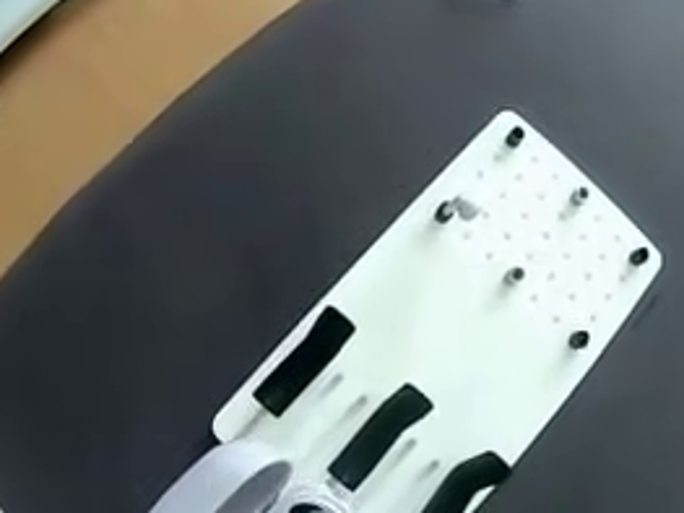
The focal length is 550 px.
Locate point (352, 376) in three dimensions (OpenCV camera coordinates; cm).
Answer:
(0.6, 7.2, 32.7)

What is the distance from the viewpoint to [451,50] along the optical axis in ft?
1.301

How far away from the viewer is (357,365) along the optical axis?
0.329 meters

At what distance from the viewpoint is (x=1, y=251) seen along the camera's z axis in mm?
1122

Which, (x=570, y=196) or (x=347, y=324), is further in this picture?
(x=570, y=196)

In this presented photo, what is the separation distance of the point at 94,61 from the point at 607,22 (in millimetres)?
1221

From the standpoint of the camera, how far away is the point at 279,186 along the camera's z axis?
0.364 metres

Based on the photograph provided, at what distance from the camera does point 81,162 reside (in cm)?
117.6

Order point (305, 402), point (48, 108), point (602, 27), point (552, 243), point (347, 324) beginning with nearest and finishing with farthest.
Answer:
point (347, 324)
point (305, 402)
point (552, 243)
point (602, 27)
point (48, 108)

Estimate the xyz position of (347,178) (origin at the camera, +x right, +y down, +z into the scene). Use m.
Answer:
(0.003, -0.052, 0.366)

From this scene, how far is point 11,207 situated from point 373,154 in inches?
44.10

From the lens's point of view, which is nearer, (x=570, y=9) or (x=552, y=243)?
(x=552, y=243)

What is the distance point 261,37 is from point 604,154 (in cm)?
26.9

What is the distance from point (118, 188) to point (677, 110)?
0.443 m

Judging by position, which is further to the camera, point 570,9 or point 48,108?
point 48,108

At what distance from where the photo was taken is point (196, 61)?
1.243 meters

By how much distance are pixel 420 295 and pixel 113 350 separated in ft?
0.659

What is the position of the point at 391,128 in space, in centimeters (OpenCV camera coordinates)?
(3.3, -9.0, 37.6)

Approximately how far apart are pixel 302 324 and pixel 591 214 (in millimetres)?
213

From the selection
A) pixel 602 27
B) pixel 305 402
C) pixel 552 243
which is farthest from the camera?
pixel 602 27

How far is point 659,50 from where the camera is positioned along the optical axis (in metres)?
0.412

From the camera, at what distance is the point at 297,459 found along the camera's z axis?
313 millimetres

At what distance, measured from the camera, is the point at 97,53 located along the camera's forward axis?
125.3cm
